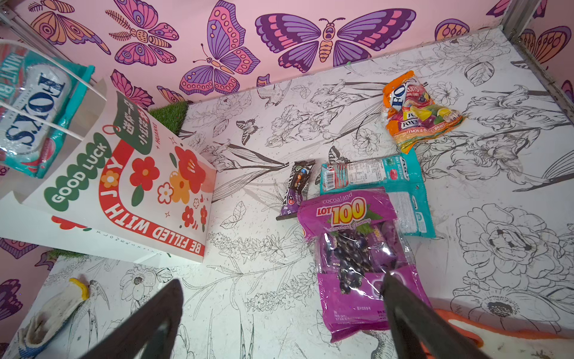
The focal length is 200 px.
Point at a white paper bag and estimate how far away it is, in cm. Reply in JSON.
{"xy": [123, 187], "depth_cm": 26.6}
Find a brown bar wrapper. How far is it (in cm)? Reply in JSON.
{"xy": [297, 187], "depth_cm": 38.7}
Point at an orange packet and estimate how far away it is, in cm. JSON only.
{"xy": [416, 115], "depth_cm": 34.7}
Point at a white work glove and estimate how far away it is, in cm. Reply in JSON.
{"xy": [52, 313], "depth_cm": 45.3}
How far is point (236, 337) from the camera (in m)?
0.324
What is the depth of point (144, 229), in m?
0.298
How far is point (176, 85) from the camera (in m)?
0.689
